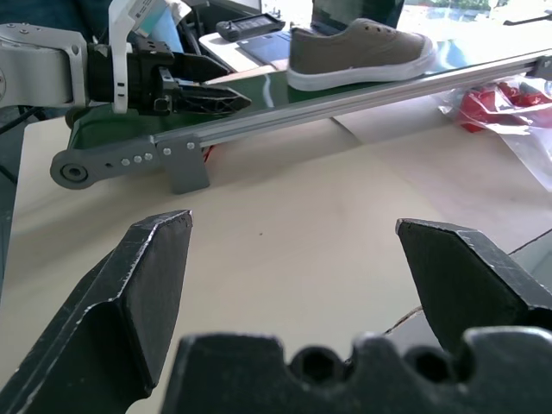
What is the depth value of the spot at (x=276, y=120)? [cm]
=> 33.1
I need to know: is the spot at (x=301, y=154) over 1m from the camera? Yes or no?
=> No
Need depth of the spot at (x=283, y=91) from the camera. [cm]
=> 35.1
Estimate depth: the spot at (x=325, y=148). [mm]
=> 398
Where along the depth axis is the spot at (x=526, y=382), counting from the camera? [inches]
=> 1.7
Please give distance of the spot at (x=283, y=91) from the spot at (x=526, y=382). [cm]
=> 33.9
